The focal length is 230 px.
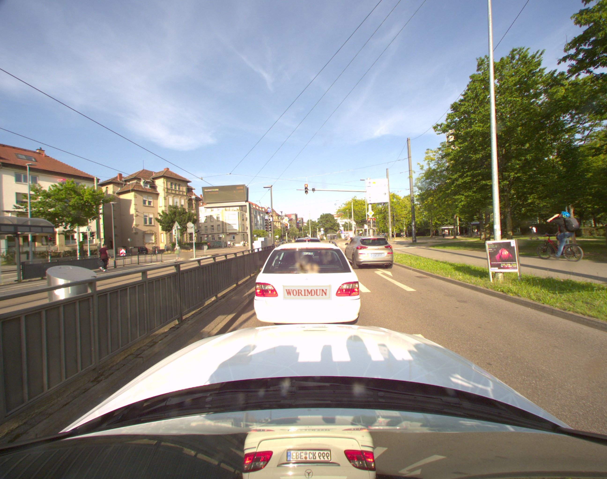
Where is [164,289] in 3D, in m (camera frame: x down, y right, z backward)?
(0.75, -2.10, -3.33)

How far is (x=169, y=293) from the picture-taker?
337 cm

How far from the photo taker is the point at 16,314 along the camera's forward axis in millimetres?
5683

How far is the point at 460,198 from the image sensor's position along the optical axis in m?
16.4

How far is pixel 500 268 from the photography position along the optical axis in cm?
649

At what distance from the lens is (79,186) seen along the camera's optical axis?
30.4 metres

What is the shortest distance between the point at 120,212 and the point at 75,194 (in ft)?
64.2

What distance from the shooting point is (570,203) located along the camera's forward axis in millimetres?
12270

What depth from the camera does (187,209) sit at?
52.2m

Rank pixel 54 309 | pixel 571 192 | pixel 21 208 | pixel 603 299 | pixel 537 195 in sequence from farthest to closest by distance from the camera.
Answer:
pixel 21 208 > pixel 537 195 > pixel 571 192 > pixel 54 309 > pixel 603 299

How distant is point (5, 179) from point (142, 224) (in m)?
17.3

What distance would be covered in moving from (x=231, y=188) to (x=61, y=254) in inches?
1478

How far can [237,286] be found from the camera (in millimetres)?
6497

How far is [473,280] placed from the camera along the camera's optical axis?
6916mm

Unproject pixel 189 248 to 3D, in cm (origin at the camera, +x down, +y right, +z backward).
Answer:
(221, -2478, -4746)

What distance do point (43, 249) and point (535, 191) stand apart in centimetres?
5368

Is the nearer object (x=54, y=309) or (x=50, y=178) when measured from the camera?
(x=54, y=309)

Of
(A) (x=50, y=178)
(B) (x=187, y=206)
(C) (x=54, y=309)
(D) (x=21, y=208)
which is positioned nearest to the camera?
(C) (x=54, y=309)

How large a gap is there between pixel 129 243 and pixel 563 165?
58.4 metres

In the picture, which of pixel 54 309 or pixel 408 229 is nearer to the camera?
pixel 54 309

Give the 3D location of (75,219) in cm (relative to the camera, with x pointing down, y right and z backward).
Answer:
(-232, -2936, -2877)

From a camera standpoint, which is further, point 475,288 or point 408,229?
point 408,229

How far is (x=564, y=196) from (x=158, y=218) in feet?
187
